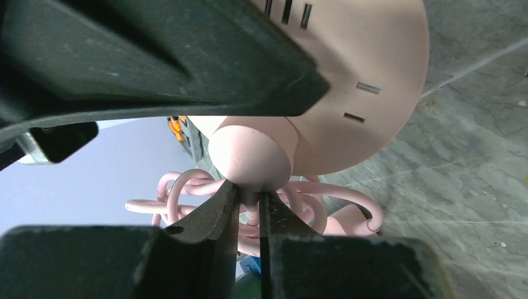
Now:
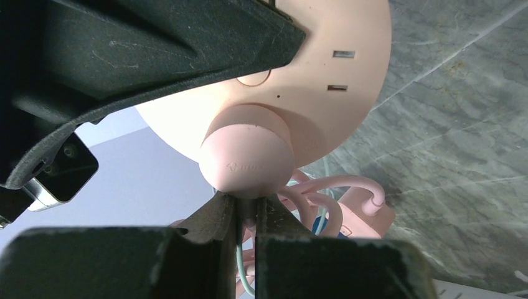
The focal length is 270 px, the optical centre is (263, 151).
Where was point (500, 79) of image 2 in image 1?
[472, 123]
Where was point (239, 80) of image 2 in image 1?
moved
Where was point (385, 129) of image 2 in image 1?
hidden
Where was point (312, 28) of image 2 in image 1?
moved
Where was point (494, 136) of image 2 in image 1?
[462, 179]
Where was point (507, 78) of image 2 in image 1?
[478, 123]
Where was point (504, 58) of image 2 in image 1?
[476, 104]
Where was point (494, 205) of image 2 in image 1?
[458, 246]
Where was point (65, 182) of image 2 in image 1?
moved
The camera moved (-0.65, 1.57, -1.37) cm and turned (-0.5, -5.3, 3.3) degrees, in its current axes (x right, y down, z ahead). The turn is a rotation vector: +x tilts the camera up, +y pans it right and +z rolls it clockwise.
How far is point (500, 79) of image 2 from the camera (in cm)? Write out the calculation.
In image 1: (472, 123)
Lens distortion: small
With the camera's turn undone = (472, 123) rotated by (0.5, 5.3, -3.3) degrees = (513, 104)
Shift in y = 104 - 79 = 25 px
Pixels from centre = 104 - 151 = -47 px
Depth = (focal length * move down - pixels from centre * move ahead) / shift = (270 * 1.57 - (-47) * (-1.37)) / 25 = (423.9 - 64.39) / 25 = 359.51 / 25 = 14.4 cm
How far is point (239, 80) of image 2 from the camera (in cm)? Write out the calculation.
In image 1: it moved, so can't triangulate
Estimated depth ≈ 10.2 cm
